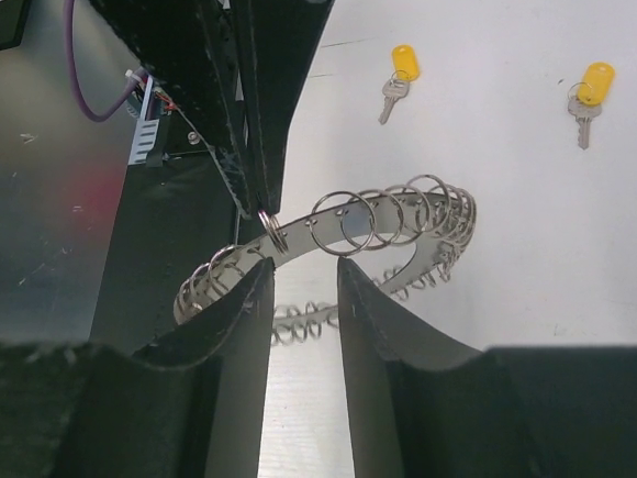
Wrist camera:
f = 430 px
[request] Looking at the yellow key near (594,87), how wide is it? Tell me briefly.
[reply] The width across the yellow key near (594,87) works out to 2.1 cm.
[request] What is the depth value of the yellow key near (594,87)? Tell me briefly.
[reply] Seen from the camera, the yellow key near (594,87) lies at a depth of 36.9 cm.
